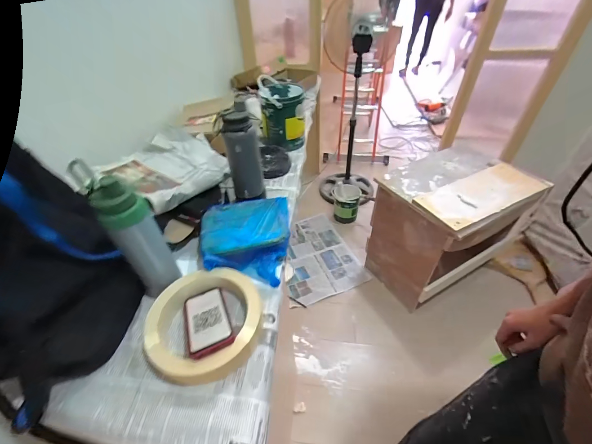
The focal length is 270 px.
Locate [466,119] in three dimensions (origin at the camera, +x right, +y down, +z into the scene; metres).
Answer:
(1.478, -0.892, 2.385)

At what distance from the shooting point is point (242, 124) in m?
0.664

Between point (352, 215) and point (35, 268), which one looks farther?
point (352, 215)

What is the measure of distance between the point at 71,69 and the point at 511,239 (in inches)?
102.12

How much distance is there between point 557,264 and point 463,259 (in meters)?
0.442

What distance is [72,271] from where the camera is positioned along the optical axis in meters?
0.486

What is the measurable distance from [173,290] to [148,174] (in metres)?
0.327

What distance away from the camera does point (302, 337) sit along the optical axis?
1.388m

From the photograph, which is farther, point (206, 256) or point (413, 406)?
point (413, 406)

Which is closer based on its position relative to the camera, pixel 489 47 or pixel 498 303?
pixel 498 303

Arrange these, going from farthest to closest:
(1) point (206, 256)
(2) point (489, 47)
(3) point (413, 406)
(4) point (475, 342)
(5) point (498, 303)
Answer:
(2) point (489, 47) > (5) point (498, 303) > (4) point (475, 342) > (3) point (413, 406) > (1) point (206, 256)

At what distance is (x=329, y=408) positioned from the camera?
1161 millimetres

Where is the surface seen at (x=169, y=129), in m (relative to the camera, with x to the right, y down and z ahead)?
(-0.364, -0.268, 0.791)

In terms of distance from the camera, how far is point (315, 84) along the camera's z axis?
67.15 inches

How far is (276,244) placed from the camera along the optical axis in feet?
2.084

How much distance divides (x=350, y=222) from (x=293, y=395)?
1198mm

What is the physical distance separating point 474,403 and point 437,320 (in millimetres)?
1001

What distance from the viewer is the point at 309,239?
6.367 ft

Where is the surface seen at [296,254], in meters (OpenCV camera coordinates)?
(0.006, 0.209, 1.770)

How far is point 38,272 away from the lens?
17.24 inches

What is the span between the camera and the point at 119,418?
444 mm

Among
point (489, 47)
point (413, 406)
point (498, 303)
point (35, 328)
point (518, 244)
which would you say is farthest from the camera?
point (489, 47)

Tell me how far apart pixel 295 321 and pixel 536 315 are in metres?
1.118
